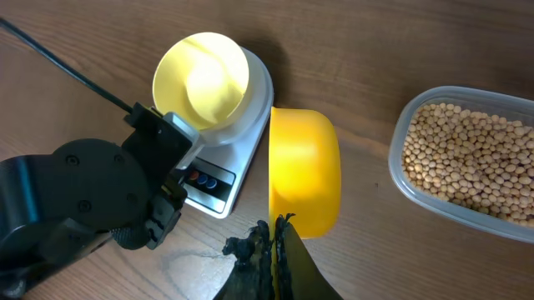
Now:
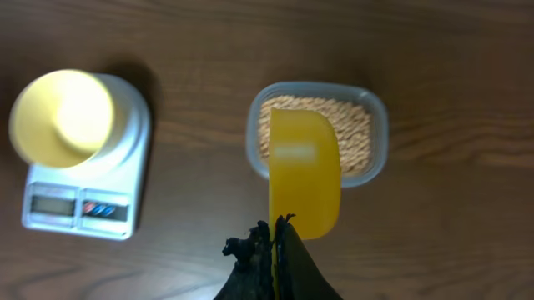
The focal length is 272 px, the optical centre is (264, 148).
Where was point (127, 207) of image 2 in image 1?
[230, 187]
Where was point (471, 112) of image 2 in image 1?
out of view
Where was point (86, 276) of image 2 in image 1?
[174, 242]
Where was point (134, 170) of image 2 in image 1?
[248, 151]
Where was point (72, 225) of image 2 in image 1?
hidden
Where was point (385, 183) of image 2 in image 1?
out of view
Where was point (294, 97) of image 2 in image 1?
[461, 109]
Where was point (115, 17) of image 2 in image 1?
out of view
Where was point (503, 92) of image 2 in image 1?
out of view
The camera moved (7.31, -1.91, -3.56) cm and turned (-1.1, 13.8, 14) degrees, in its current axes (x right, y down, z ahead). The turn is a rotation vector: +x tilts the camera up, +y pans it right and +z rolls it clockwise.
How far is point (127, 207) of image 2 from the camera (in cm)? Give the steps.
In image 1: (230, 187)
Lens distortion: small
With the camera's turn undone = (230, 187) rotated by (1.1, -13.8, -14) degrees = (172, 200)
Shift in x = 172 - 127 = 45 px
Pixels from centre = 172 - 264 = -92 px
Depth = (focal length * move right - pixels from centre * move ahead) / shift = (272 * 7.31 - (-92) * (-3.56)) / 45 = (1988.32 - 327.52) / 45 = 1660.8 / 45 = 36.9 cm
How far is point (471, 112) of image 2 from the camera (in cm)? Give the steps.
In image 1: out of view, so can't triangulate
Depth by eye ≈ 38.5 cm
